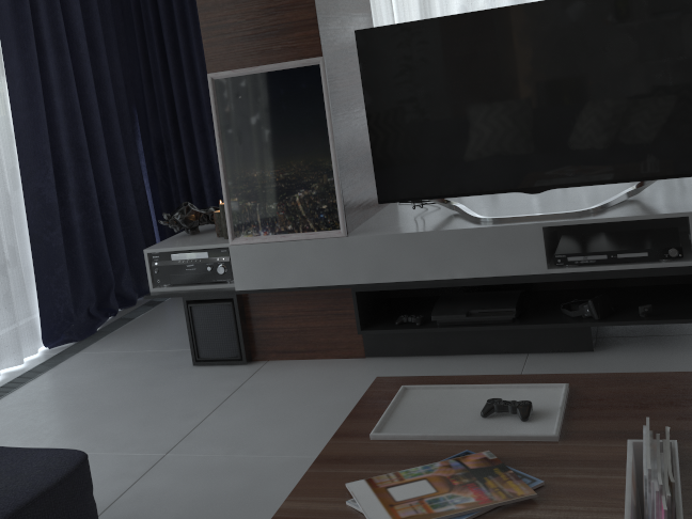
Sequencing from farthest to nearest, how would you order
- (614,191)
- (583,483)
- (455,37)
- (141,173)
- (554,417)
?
(141,173)
(614,191)
(455,37)
(554,417)
(583,483)

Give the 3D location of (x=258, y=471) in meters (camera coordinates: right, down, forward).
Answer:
(-0.26, 0.63, 2.91)

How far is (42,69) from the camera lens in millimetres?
4601

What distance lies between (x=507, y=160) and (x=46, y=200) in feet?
7.51

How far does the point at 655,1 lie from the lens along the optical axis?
3332 mm

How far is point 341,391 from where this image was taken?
11.5 ft

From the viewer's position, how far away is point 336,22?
3.77 metres

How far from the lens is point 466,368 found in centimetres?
356

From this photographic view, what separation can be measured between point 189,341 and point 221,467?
1.09 m

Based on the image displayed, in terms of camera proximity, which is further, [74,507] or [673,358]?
[673,358]

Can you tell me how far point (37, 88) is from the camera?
449cm

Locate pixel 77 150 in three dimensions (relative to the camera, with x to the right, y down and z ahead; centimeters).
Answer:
(-140, -57, 482)

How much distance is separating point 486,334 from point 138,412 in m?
1.34

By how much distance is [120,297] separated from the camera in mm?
5211

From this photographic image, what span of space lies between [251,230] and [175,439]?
3.06 feet

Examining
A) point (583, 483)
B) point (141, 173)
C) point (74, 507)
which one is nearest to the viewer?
point (583, 483)

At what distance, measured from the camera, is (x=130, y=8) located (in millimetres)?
5319

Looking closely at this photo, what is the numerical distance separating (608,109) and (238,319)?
5.45ft

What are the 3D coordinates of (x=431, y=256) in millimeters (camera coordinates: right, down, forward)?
(321, -13, 3586)

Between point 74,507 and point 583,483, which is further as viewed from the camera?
point 74,507

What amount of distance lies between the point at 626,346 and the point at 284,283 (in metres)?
1.30

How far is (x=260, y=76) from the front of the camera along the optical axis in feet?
12.0

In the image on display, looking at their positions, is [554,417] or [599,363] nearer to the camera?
[554,417]
